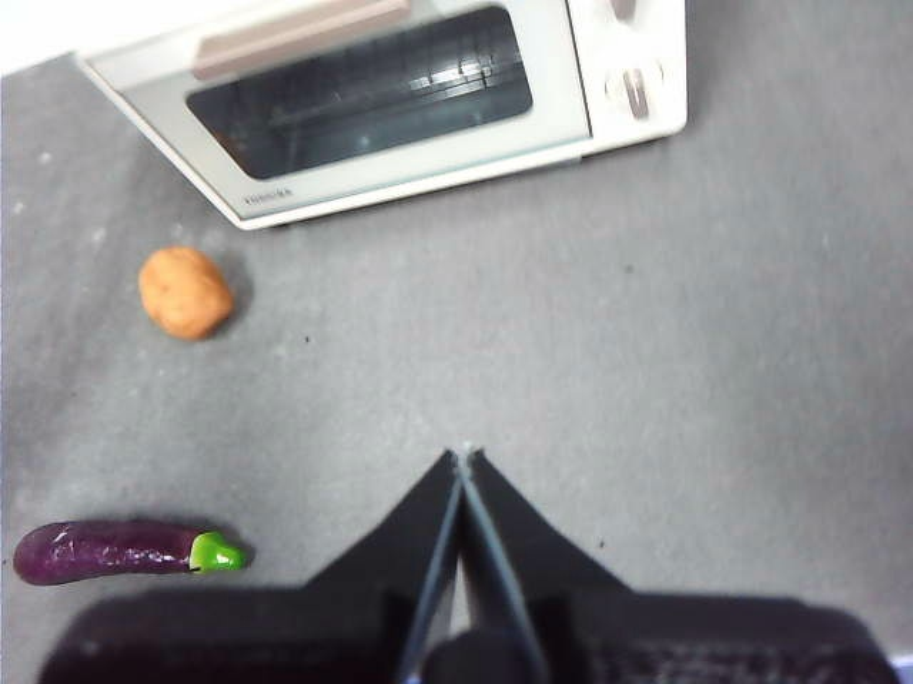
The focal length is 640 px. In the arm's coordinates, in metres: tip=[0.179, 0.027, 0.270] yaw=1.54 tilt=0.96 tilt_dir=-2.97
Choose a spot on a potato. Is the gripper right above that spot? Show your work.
Potato: at (186, 295)
Spot straight below the gripper: (595, 636)
Offset right in the image: about -0.276 m
Offset up in the image: about 0.234 m
Image right, in the arm's axes = (cos(yaw), sin(yaw)) = (cos(1.54), sin(1.54)) = (0.031, 1.000)
Image up, in the arm's axes = (-sin(yaw), cos(yaw)) = (-1.000, 0.031)
Move = offset right * image right + offset up * image up = -0.276 * (0.031, 1.000) + 0.234 * (-1.000, 0.031) = (-0.243, -0.269) m
Goal = tip + move = (0.179, 0.027) + (-0.243, -0.269) = (-0.064, -0.242) m
Length of the move = sqrt((-0.243)^2 + (-0.269)^2) = 0.363 m
Lined up (within 0.02 m)? 0.363 >= 0.02, so no
